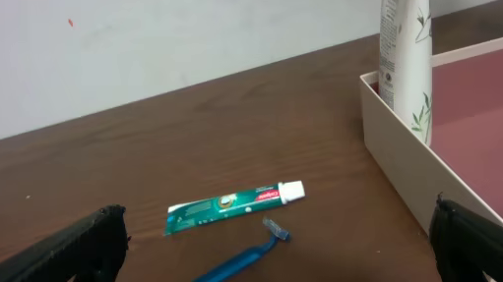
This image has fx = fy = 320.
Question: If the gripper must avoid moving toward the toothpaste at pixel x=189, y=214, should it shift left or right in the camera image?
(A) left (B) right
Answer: B

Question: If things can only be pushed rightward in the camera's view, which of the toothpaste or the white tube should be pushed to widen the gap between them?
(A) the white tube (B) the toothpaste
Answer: A

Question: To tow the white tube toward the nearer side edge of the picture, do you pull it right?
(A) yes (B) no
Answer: A

